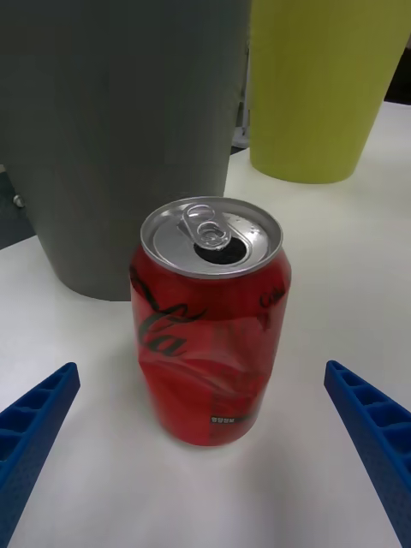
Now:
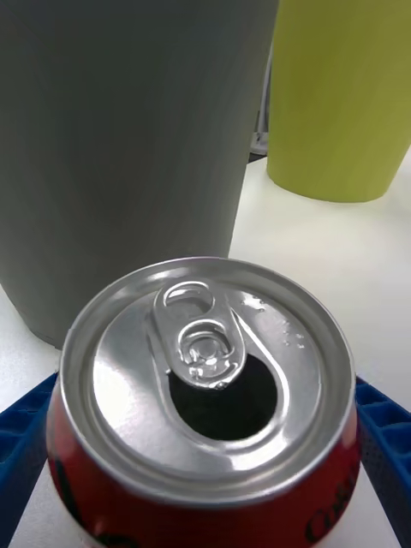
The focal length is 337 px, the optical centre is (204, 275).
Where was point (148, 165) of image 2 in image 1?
[165, 150]
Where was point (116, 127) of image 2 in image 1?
[145, 125]
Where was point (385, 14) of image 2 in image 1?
[336, 30]
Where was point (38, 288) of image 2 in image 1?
[82, 245]
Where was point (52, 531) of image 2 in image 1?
[108, 404]
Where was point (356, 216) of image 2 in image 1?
[325, 194]
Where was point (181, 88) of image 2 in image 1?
[186, 99]
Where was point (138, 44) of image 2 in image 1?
[160, 73]
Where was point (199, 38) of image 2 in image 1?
[196, 68]
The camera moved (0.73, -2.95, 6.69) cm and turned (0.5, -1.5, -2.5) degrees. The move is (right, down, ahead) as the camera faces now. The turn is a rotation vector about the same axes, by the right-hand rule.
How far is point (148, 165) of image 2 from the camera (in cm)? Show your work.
Same point in image 1: (165, 150)
Lens distortion: small
Corrected for the turn = (165, 150) rotated by (-0.5, 1.5, 2.5) degrees = (179, 152)
Parallax in x = 179 - 148 = 31 px
Pixels from centre = 179 - 204 = -25 px
Depth = (focal length * move right - pixels from centre * move ahead) / parallax = (337 * 0.73 - (-25) * 6.69) / 31 = (246.01 - (-167.25)) / 31 = 413.26 / 31 = 13.3 cm
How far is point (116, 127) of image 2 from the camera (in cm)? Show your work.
Same point in image 1: (145, 125)
Lens distortion: small
Corrected for the turn = (145, 125) rotated by (-0.5, 1.5, 2.5) degrees = (161, 127)
Parallax in x = 161 - 116 = 45 px
Pixels from centre = 161 - 204 = -43 px
Depth = (focal length * move right - pixels from centre * move ahead) / parallax = (337 * 0.73 - (-43) * 6.69) / 45 = (246.01 - (-287.67)) / 45 = 533.68 / 45 = 11.9 cm
